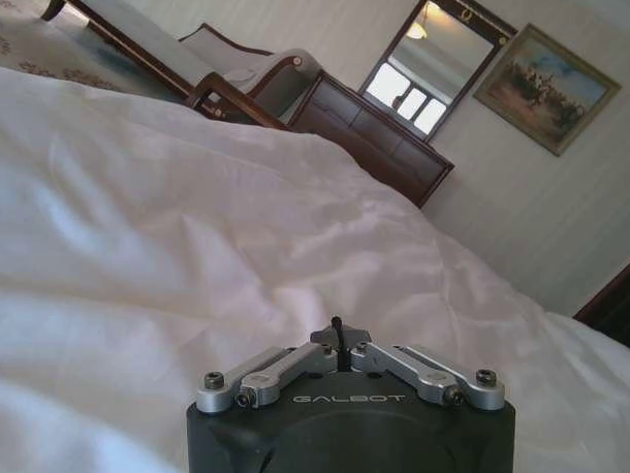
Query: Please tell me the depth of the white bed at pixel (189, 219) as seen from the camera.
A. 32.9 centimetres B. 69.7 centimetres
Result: A
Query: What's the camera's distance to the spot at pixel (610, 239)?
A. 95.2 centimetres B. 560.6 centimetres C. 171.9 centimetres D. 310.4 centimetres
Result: D
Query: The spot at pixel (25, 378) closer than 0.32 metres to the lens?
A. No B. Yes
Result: B
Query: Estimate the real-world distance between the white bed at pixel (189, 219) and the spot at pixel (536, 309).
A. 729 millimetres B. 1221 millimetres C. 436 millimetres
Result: B
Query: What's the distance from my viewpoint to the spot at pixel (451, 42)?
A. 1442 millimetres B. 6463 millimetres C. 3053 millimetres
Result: C
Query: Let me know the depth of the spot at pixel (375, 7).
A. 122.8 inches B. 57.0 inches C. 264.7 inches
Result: A
